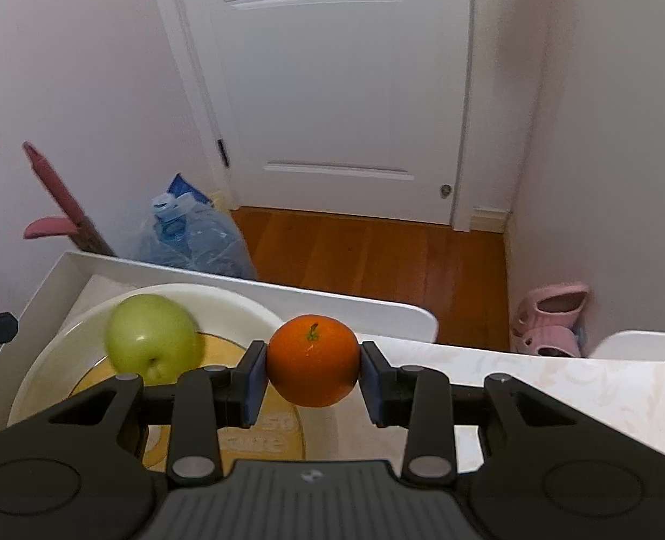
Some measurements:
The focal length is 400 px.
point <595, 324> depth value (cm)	52.7
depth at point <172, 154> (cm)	109.8
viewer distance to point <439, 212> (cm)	128.5
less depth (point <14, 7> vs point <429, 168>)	point <14, 7>
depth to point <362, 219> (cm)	138.0
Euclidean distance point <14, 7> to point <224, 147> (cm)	84.3
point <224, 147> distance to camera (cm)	125.1
